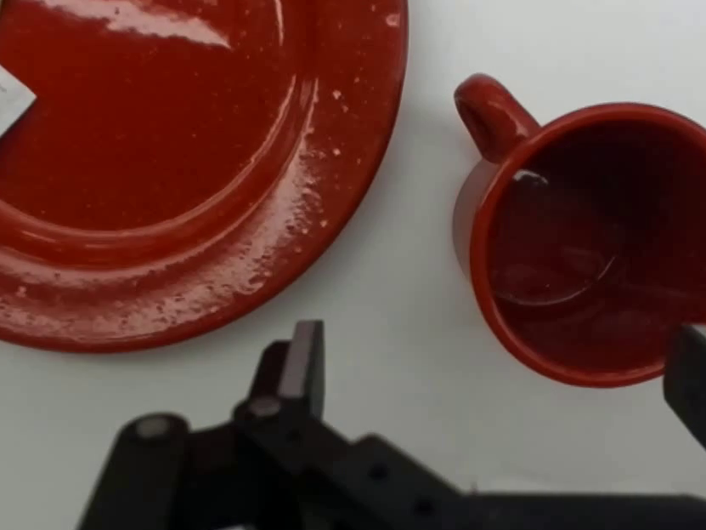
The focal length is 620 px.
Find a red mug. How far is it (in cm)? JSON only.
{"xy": [606, 227], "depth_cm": 27.5}
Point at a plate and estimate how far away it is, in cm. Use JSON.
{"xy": [164, 193], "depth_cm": 26.9}
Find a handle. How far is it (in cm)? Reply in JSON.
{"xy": [499, 125], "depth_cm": 21.3}
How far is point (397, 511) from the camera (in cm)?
8.3
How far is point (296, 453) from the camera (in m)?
0.10
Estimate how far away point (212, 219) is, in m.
0.27
